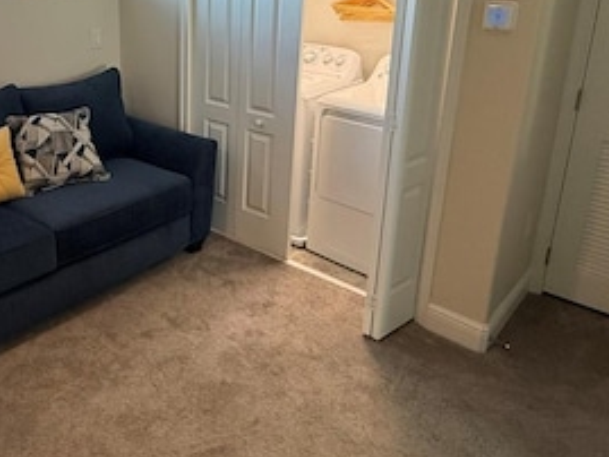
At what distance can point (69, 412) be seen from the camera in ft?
6.93

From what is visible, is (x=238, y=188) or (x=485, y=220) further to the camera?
(x=238, y=188)

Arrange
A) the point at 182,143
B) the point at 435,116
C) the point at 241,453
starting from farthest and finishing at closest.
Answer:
the point at 182,143, the point at 435,116, the point at 241,453

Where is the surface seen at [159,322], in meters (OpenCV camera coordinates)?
(-0.67, 0.40, 2.64)

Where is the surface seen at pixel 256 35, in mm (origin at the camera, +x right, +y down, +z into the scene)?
(-249, -997, 2864)

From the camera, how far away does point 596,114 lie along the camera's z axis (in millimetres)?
2851

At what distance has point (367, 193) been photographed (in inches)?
121

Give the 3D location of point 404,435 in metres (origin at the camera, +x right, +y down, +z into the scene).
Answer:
(0.30, 0.68, 2.31)

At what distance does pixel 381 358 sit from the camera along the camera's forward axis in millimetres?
2668

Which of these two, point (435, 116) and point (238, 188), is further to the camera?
point (238, 188)

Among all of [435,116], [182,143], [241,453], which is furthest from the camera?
[182,143]

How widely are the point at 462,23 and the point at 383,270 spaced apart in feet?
3.43

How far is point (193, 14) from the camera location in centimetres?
302

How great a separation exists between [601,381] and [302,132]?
62.1 inches

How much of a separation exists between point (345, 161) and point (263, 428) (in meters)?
1.39

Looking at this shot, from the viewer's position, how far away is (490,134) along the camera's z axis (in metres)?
2.46

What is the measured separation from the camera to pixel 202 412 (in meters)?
2.23

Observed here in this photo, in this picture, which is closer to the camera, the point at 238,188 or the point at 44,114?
the point at 44,114

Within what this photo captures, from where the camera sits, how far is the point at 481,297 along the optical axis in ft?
8.94

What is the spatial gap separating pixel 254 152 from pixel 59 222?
3.85 feet

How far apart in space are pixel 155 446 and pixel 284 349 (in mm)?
726

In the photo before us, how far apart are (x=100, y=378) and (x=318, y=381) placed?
2.77 ft

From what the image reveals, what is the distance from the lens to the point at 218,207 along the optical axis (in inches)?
134
